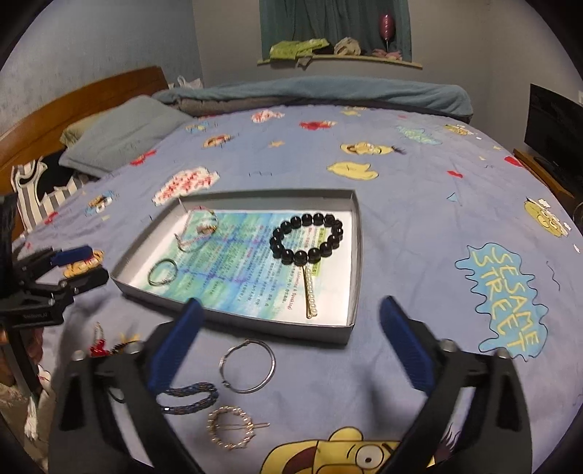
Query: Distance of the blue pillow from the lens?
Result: About 30.5 inches
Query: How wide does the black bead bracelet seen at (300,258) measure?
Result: About 3.4 inches
